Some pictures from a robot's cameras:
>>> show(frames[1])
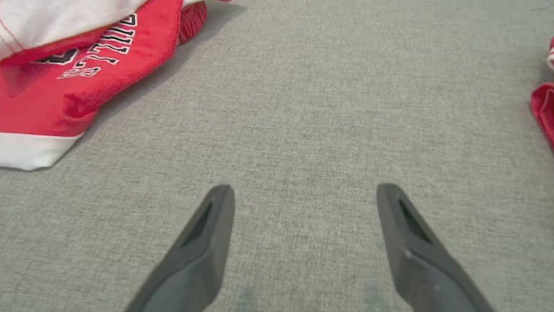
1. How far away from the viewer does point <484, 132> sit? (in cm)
17.3
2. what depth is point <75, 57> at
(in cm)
21.8
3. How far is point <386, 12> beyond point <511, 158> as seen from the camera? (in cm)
10.8
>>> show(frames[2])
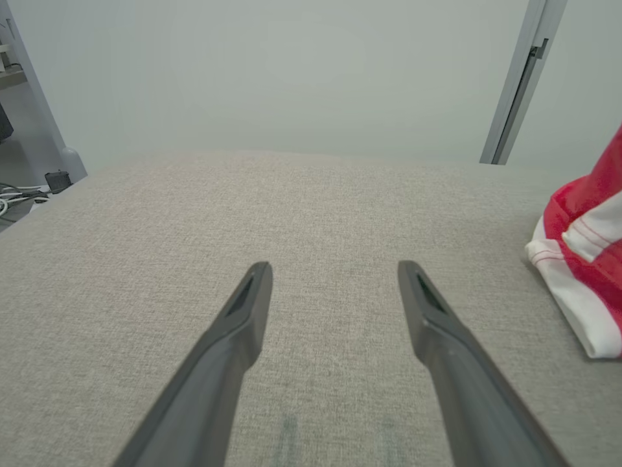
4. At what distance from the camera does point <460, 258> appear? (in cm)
23.1
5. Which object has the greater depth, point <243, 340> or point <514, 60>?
point <514, 60>
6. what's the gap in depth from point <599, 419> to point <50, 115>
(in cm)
55.6
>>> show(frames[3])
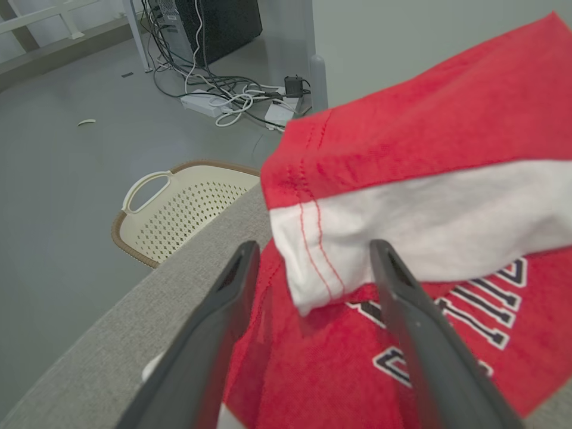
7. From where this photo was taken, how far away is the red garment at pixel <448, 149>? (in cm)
8.2
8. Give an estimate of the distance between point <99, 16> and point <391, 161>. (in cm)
215.7
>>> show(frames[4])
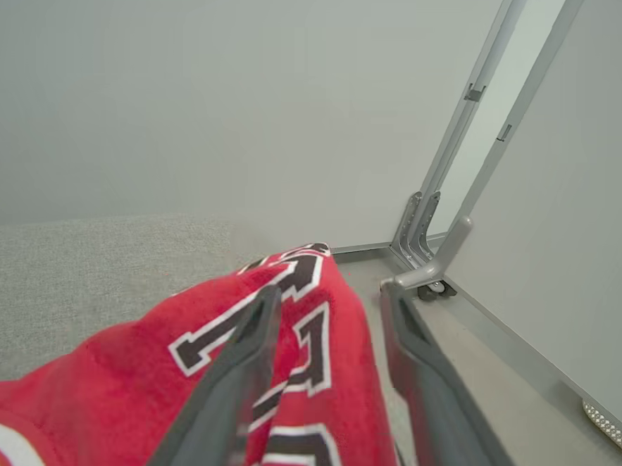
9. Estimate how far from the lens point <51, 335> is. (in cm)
21.8
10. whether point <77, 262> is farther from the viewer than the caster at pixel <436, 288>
No
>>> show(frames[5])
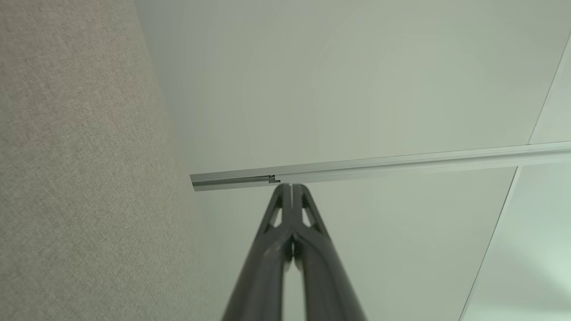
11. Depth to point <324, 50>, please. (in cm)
56.2
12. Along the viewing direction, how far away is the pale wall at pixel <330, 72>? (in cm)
58.6
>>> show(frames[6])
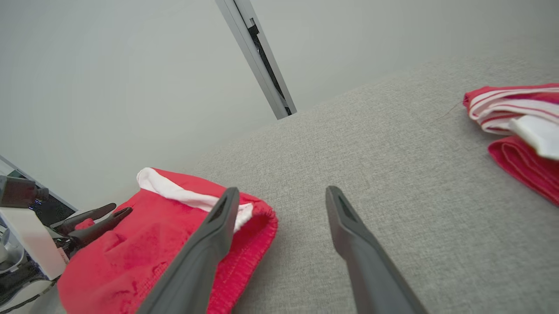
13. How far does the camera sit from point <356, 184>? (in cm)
16.8
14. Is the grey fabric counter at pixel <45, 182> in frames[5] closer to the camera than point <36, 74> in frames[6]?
Yes
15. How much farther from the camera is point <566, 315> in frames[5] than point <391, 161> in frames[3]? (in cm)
97.1
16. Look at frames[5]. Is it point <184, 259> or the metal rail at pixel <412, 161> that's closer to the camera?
point <184, 259>
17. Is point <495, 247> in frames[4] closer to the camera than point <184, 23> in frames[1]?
No
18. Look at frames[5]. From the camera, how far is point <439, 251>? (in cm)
84.6
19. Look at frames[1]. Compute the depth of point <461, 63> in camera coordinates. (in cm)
21.2
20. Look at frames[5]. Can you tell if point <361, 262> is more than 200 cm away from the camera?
No
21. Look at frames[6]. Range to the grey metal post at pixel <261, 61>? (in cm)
54.0
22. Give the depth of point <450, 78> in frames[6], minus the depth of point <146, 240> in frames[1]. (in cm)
7.7
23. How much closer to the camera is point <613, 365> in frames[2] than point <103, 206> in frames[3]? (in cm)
66.5
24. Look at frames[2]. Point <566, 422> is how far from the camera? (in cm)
14.4
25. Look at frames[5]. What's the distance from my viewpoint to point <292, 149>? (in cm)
68.5
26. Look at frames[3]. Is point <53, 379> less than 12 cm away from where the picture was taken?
No
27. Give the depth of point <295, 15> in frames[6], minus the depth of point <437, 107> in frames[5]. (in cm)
-14.2
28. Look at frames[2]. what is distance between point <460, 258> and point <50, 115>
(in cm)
85.3
